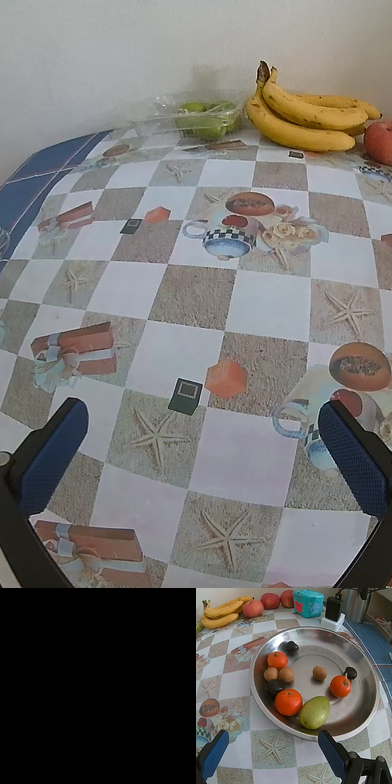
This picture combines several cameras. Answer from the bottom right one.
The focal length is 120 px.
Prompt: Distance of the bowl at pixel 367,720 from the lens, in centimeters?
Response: From where the picture was taken, the bowl at pixel 367,720 is about 14.2 cm away.

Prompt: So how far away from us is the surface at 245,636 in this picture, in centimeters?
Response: The surface at 245,636 lies at roughly 27.3 cm from the camera.

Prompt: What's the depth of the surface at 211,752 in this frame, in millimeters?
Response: Looking through the camera, the surface at 211,752 is about 57 mm away.

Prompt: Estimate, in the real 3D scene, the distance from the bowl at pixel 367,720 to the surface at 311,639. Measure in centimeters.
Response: The surface at 311,639 lies at a distance from the bowl at pixel 367,720 of about 20.3 cm.

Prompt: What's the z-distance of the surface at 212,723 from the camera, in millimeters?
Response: The surface at 212,723 appears at a camera distance of 159 mm.

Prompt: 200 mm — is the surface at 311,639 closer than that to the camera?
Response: No.

